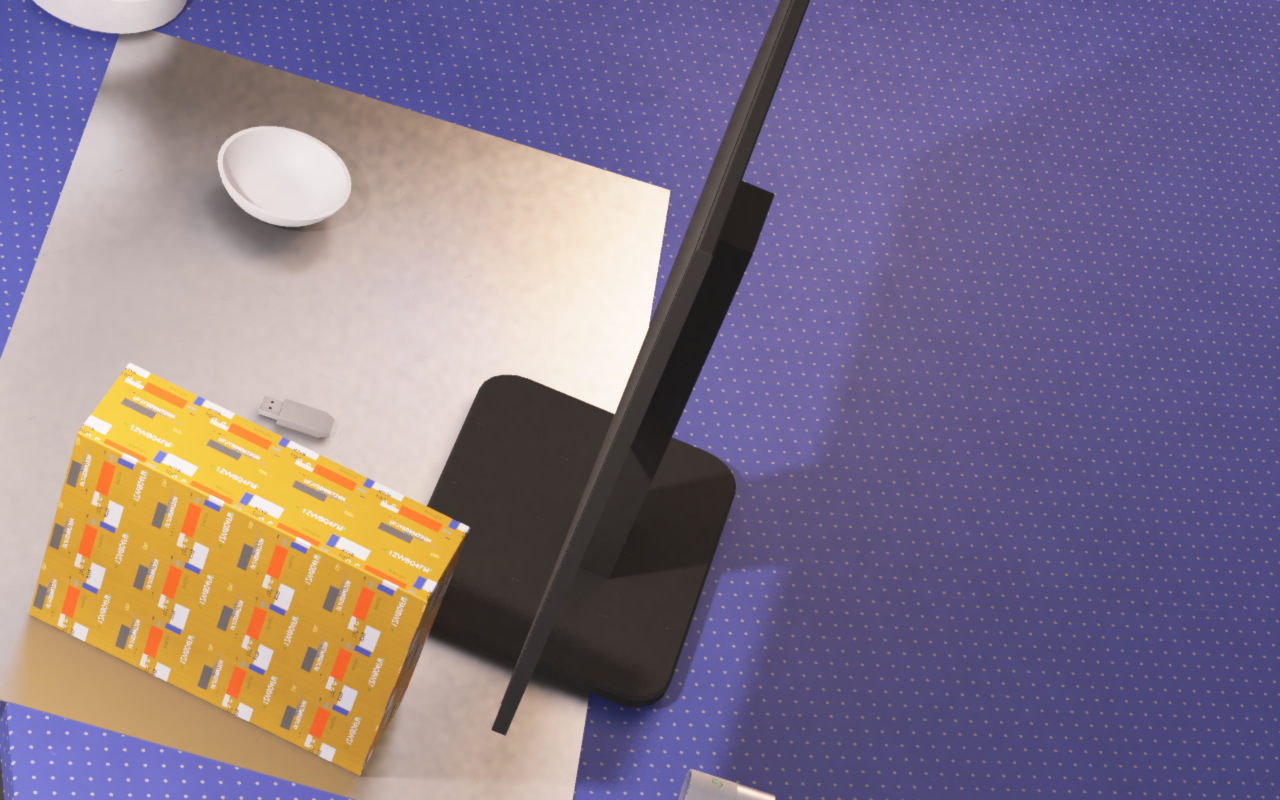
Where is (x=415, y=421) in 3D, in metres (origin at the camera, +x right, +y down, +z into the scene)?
(-0.136, 0.013, 2.070)

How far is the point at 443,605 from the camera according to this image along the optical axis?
1959mm

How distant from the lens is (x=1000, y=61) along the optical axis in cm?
251.3

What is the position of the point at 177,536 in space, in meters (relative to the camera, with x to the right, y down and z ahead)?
(-0.243, 0.072, 1.799)

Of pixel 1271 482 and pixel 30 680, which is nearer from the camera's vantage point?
pixel 30 680

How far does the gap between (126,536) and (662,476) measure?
39.7 centimetres

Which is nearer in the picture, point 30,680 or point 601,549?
point 30,680

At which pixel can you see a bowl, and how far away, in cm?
(283, 175), 218.3 cm

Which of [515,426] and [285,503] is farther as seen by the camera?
[515,426]

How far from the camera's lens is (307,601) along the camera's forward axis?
1796mm

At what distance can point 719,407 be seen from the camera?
2161 mm

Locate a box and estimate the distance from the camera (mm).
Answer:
(244, 567), 1796 mm

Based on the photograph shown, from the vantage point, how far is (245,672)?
1.846 metres

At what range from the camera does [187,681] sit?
73.46 inches

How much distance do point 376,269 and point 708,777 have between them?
43.3cm

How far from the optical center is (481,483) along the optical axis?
6.680 ft

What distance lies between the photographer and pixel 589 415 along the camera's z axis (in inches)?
82.85

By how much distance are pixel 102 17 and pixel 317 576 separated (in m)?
0.583

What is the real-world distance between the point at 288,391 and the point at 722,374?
0.964ft
